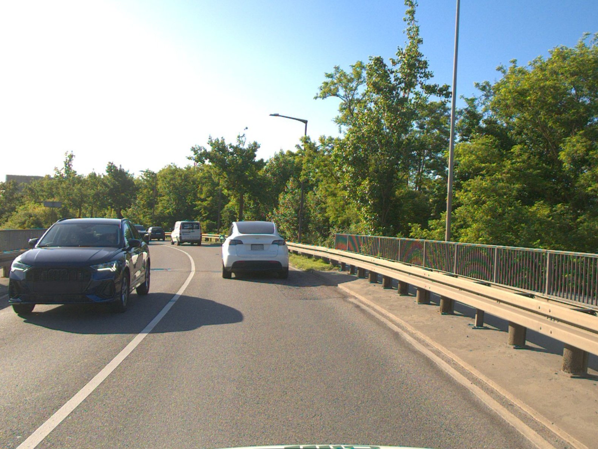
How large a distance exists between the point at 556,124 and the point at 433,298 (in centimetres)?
1406

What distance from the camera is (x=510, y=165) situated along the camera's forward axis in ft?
61.6

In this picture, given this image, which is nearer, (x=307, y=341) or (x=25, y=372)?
(x=25, y=372)

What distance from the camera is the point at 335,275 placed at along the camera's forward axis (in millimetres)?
17520

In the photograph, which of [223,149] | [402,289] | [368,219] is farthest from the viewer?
[223,149]

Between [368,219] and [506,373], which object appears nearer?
[506,373]

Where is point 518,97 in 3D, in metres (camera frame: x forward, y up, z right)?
(19.25, 3.86, 7.01)

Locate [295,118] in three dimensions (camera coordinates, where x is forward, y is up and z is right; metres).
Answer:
(42.17, 7.03, -0.28)

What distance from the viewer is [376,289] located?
13475mm

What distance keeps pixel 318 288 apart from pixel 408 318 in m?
5.51

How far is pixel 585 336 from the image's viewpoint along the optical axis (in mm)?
5216

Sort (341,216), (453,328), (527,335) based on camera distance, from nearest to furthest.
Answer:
(527,335) < (453,328) < (341,216)

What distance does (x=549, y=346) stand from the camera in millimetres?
7061

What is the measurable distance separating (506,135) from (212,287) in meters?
14.8

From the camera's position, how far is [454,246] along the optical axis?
674 inches

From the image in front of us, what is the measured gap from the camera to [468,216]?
17954 millimetres

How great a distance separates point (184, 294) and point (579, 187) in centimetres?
1221

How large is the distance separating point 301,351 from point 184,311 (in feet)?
12.9

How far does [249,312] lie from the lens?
10.4 metres

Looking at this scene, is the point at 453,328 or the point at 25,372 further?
the point at 453,328

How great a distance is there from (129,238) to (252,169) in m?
34.4

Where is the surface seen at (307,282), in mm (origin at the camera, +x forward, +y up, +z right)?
(16225, -1476, 237)

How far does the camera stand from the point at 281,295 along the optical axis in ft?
42.8
